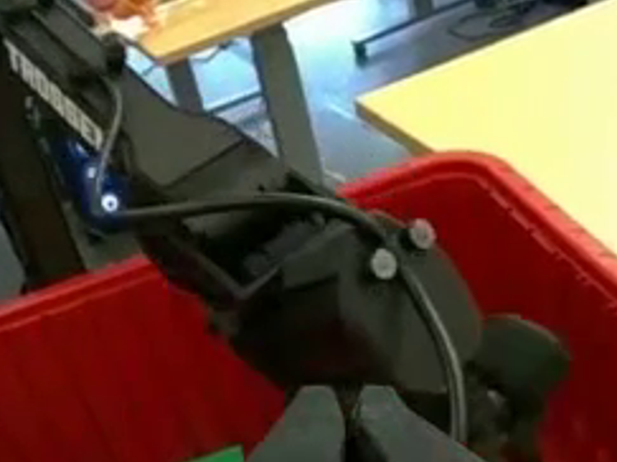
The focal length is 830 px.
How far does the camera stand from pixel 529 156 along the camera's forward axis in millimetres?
932

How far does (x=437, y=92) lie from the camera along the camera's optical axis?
44.60 inches

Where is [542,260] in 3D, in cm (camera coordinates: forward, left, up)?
(49.5, -13.8, -1.8)

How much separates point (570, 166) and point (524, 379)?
53.1 cm

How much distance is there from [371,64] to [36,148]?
2.943 m

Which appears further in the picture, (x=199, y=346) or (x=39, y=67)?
(x=199, y=346)

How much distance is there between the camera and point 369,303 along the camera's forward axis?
33.0 cm

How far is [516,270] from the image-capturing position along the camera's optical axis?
0.527m

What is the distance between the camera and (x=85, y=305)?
0.522 m

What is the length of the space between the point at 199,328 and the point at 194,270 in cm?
18.9

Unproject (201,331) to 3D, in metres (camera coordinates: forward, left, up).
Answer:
(0.551, 0.072, -0.067)

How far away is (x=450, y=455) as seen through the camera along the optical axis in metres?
0.082

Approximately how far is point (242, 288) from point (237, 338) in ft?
0.120

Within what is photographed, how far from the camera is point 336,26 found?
3.868m

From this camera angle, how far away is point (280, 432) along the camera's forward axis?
8.8cm

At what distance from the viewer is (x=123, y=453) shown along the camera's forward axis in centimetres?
56.8

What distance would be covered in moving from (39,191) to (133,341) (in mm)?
143

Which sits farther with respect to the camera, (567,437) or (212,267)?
(567,437)

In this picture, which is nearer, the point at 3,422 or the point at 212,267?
the point at 212,267

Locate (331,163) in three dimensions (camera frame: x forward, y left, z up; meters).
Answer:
(2.777, -0.073, 0.221)

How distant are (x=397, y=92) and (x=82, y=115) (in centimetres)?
79.7
